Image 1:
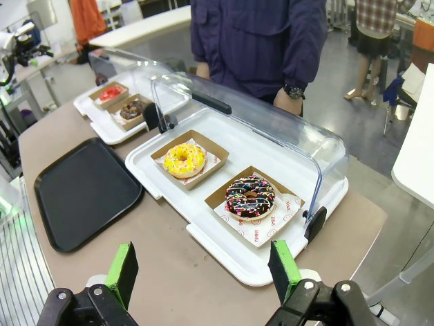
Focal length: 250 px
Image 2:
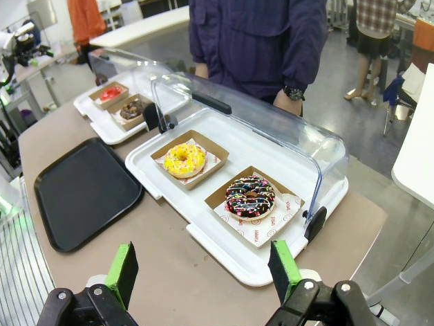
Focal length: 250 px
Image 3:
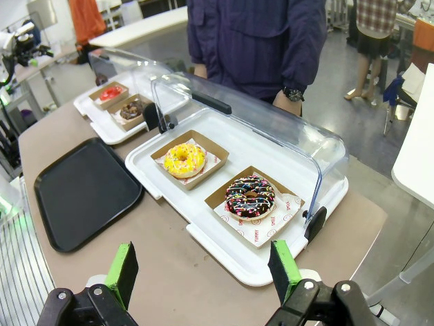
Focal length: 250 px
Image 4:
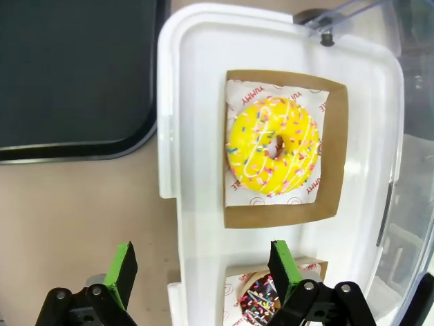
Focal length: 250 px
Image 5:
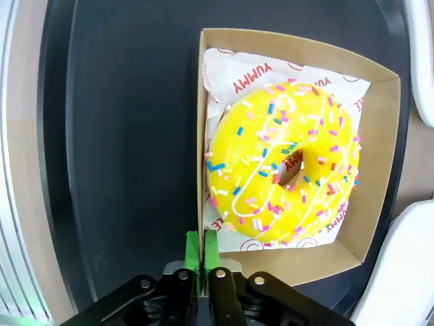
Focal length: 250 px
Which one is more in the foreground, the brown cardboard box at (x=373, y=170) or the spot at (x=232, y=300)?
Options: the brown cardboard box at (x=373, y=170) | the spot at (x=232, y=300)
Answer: the spot at (x=232, y=300)
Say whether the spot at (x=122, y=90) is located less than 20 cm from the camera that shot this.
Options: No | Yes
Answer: Yes
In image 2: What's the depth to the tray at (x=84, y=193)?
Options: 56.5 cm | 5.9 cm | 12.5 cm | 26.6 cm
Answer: 56.5 cm
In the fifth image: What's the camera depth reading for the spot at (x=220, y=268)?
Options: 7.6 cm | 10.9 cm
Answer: 10.9 cm
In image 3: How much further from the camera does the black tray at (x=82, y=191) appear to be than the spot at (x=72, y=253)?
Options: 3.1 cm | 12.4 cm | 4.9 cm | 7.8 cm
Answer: 12.4 cm
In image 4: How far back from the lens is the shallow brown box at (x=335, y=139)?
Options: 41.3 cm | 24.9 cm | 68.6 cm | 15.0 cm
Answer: 24.9 cm
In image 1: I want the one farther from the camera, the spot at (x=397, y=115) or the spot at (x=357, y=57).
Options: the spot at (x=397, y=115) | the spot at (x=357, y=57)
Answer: the spot at (x=357, y=57)
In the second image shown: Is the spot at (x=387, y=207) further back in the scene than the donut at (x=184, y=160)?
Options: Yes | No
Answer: Yes
